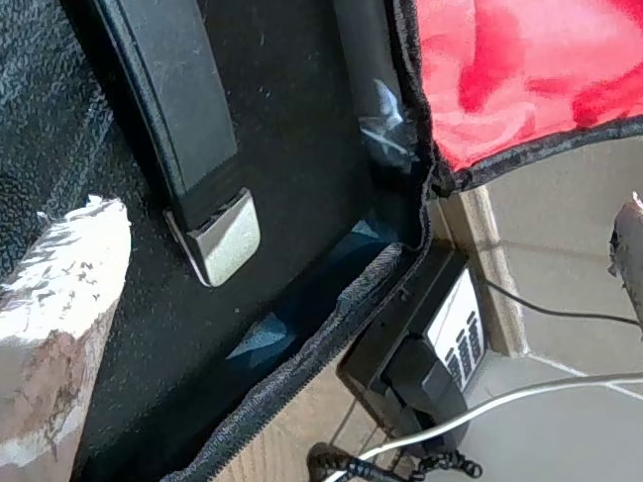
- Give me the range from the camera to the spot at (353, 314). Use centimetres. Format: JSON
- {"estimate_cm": 26.2}
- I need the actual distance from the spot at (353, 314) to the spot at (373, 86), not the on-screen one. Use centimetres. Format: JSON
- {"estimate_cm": 9.4}
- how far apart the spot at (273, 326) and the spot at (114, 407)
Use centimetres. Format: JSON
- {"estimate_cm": 6.8}
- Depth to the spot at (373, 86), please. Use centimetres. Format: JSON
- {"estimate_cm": 26.7}
